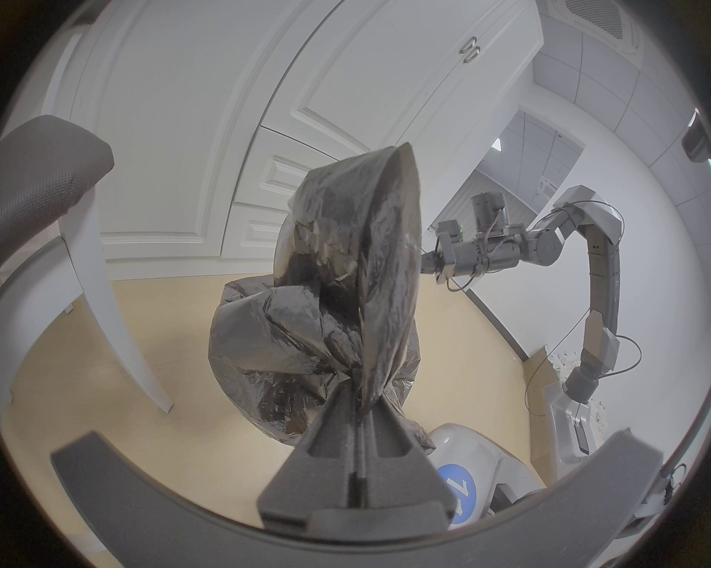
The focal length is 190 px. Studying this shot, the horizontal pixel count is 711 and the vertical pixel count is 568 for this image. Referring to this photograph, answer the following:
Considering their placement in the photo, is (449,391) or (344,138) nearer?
(344,138)

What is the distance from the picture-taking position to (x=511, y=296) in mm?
1810

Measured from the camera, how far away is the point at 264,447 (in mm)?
295

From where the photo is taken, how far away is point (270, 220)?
0.501 meters

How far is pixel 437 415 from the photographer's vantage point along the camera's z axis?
586 mm

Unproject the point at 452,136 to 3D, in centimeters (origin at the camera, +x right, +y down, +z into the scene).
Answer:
(40.4, -61.4, 62.0)

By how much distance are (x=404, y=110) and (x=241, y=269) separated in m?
0.712

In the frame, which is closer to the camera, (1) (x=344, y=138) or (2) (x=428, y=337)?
(1) (x=344, y=138)

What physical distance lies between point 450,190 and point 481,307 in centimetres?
148.3

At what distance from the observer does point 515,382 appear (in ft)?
3.839

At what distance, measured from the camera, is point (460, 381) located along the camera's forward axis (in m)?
0.812

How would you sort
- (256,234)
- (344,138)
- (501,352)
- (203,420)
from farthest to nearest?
(501,352) → (256,234) → (344,138) → (203,420)

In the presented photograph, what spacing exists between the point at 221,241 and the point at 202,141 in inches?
10.35

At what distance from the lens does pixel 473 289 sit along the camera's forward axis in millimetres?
2109

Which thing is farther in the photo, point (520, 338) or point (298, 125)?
point (520, 338)

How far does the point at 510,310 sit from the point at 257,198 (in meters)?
2.510

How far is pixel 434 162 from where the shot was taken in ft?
2.299

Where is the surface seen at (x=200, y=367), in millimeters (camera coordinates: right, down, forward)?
(-344, 186, 334)

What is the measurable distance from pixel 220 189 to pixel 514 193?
6930 millimetres

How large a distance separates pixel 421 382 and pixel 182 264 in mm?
900

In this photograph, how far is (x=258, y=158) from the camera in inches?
13.72

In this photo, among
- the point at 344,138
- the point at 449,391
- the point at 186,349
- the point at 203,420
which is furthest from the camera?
the point at 449,391

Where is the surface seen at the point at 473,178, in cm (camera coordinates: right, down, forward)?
(370.7, -331.8, 497.1)
